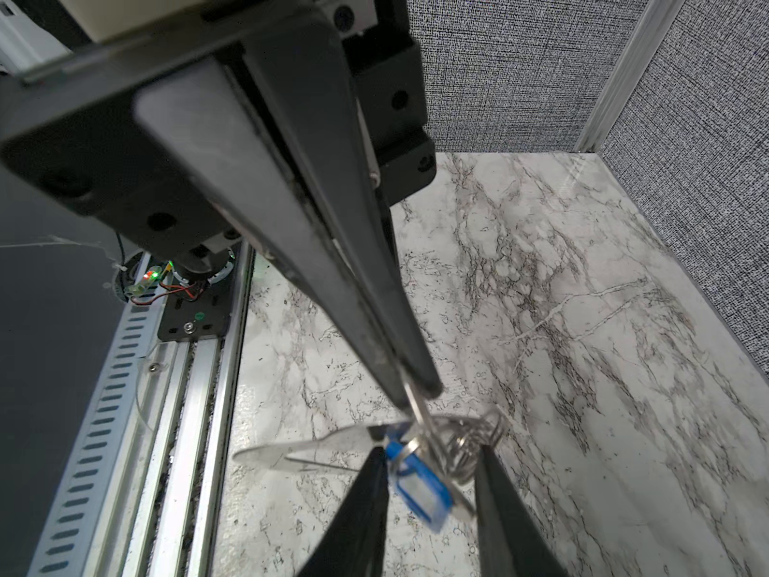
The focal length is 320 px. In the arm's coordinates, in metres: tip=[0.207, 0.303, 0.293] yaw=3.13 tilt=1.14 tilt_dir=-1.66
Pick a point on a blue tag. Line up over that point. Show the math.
Blue tag: pixel (417, 484)
Spot straight below the gripper: (429, 463)
Gap right in the picture ≈ -0.006 m
Gap up in the picture ≈ -0.007 m
Picture right, in the arm's axes = (cos(yaw), sin(yaw)) = (cos(3.13), sin(3.13)) = (-1.000, 0.012)
Picture up, in the arm's axes = (-sin(yaw), cos(yaw)) = (-0.012, -1.000)
Move = gap right × picture right + gap up × picture up = -0.006 × (-1.000, 0.012) + (-0.007) × (-0.012, -1.000) = (0.006, 0.007) m
New position = tip + move = (0.207, 0.303) + (0.006, 0.007) = (0.213, 0.310) m
Distance to move = √(0.006² + 0.007²) = 0.009 m
Lined up before moving (within 0.02 m)? 0.009 < 0.02, so yes
